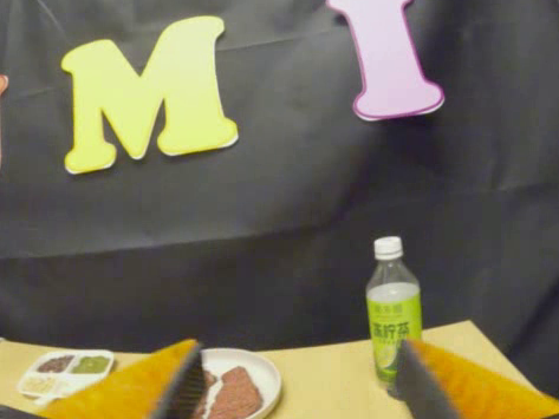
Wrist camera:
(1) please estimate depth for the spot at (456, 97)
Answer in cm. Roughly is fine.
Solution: Close to 62 cm.
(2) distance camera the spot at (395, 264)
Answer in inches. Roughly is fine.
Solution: Around 16 in.
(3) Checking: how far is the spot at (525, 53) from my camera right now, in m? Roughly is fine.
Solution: Roughly 0.58 m.
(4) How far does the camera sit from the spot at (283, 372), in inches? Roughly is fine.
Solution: Its depth is about 20 in.
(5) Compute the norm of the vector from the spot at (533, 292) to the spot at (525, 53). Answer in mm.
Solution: Just about 567 mm.
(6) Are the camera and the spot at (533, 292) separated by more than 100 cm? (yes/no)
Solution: No
